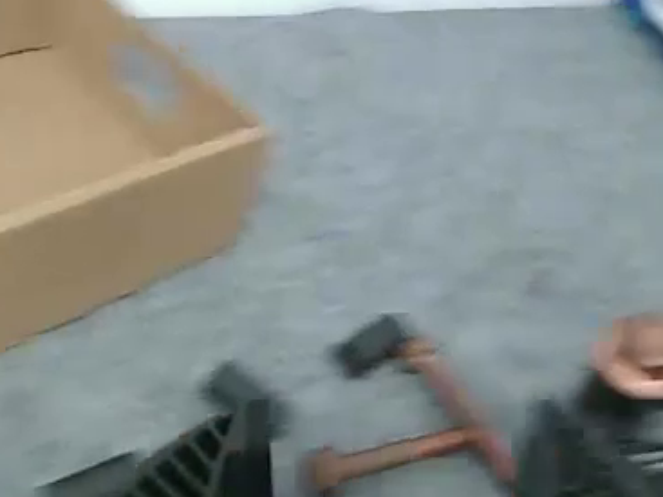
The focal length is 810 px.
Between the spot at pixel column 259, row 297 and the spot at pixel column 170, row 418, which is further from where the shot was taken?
the spot at pixel column 259, row 297

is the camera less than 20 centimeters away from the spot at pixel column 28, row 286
no

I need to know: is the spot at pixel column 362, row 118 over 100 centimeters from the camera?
no

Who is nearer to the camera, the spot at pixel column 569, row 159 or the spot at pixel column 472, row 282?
the spot at pixel column 472, row 282

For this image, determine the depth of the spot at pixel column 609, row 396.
~18.0 centimeters

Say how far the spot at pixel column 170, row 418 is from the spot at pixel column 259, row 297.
~7.7 centimeters

